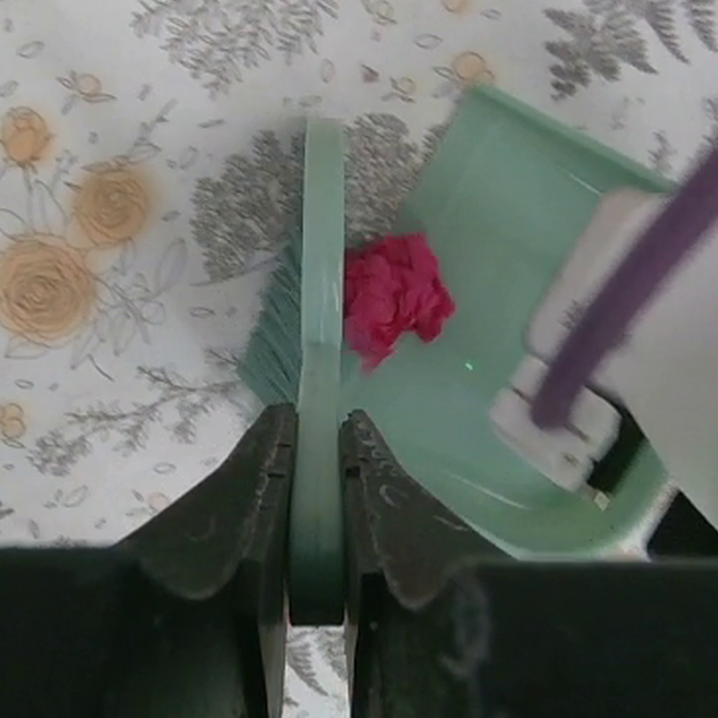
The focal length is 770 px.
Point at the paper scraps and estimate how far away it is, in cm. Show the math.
Pixel: (396, 296)
Edge pixels: (368, 243), (405, 334)
Size in pixels = √((405 − 368)² + (334 − 243)²) = 98 px
Actual size ≈ 3.6 cm
Distance = focal length × actual size / size in pixels = 770 × 3.6 / 98 = 28.3 cm
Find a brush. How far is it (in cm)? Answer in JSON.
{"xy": [319, 240], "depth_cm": 16.2}
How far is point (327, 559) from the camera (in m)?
0.112
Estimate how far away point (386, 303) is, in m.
0.268
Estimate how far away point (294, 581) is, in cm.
11.2
